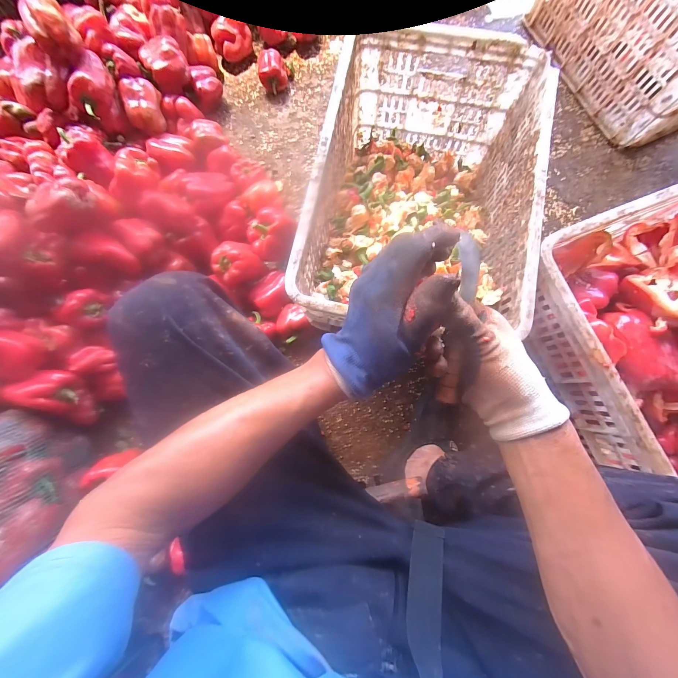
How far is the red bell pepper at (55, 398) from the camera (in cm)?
68.3
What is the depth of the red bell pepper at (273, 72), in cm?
83.5
